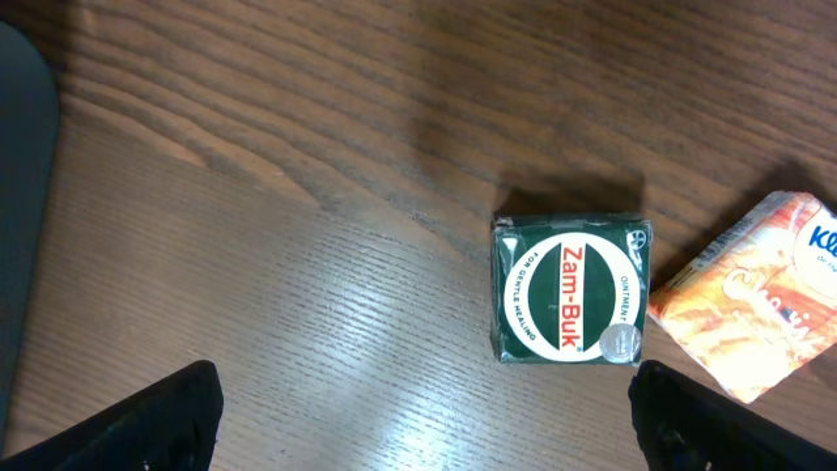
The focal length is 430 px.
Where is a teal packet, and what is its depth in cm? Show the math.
Position in the image: (568, 257)
Edges: (493, 289), (648, 289)
Apparent size = 648 - 493 = 155 px
True size ~ 6.3 cm
Distance = focal length * true size / apparent size = 430 * 6.3 / 155 = 17.5 cm
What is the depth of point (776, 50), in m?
0.173
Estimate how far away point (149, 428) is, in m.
0.076
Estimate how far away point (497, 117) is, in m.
0.189
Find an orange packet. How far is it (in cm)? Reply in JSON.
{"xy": [746, 308], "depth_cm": 16.6}
